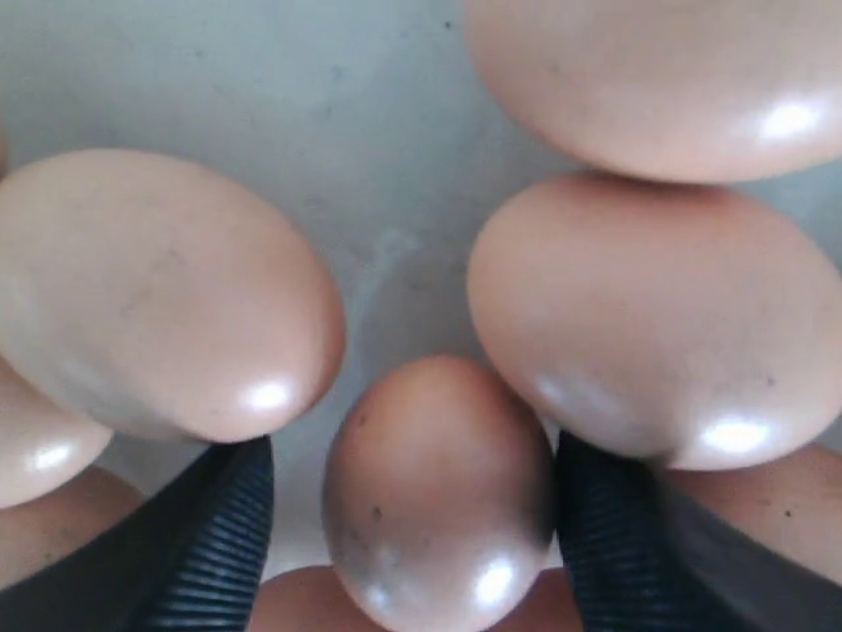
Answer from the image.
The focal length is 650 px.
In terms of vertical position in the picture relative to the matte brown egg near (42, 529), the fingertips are further up.
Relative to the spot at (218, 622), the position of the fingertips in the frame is higher.
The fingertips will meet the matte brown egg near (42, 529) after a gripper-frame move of 7.3 cm left, 1.7 cm down and 0.3 cm forward.
